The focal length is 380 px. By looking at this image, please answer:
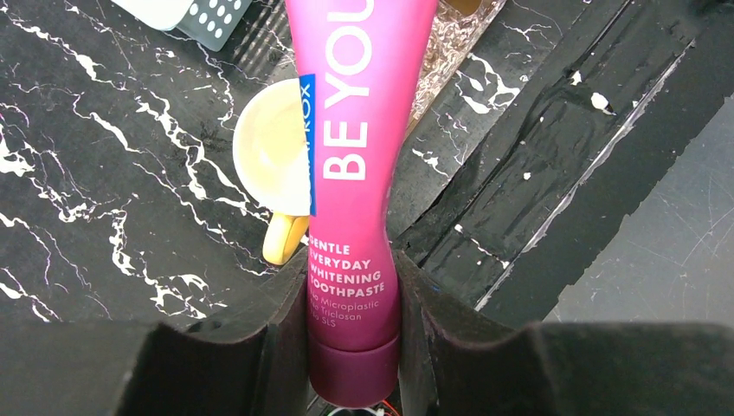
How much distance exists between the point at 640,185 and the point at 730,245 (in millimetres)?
96

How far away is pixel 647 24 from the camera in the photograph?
32.7 centimetres

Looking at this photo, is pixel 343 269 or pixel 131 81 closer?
pixel 343 269

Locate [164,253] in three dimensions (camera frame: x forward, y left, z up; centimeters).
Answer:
(36.4, 19.1, -4.1)

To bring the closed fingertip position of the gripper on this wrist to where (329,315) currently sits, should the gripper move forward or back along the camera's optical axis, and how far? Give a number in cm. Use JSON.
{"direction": "back", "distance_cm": 5.2}

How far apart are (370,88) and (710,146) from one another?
0.395 m

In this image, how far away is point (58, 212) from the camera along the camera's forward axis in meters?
0.369

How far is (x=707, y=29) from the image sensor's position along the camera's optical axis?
0.322 metres

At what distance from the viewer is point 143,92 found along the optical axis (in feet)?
1.170

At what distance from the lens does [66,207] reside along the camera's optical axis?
368 millimetres

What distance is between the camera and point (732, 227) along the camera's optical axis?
1.078ft

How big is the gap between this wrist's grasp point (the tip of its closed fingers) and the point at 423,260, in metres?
0.215

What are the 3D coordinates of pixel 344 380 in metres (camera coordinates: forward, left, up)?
(0.104, 0.004, -0.047)

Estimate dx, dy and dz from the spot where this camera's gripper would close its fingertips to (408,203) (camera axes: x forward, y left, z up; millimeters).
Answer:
(198, -47, 25)

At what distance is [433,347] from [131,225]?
14.96 inches

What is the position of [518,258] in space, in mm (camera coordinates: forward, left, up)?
(342, -146, -43)

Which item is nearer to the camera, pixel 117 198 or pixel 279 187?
pixel 279 187

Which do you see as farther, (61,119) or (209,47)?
(61,119)

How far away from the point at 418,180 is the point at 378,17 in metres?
0.274

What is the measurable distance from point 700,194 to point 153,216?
0.506 m

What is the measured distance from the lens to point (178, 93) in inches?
13.96

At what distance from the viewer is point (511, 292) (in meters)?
0.345

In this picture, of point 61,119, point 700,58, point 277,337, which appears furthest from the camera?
point 61,119

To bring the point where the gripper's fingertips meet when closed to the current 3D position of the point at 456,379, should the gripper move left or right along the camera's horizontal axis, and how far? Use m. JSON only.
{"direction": "right", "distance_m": 0.016}

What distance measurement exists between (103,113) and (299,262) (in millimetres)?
350

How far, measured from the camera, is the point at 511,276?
1.129 ft

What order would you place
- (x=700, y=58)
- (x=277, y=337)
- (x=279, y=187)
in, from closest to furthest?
(x=277, y=337), (x=279, y=187), (x=700, y=58)
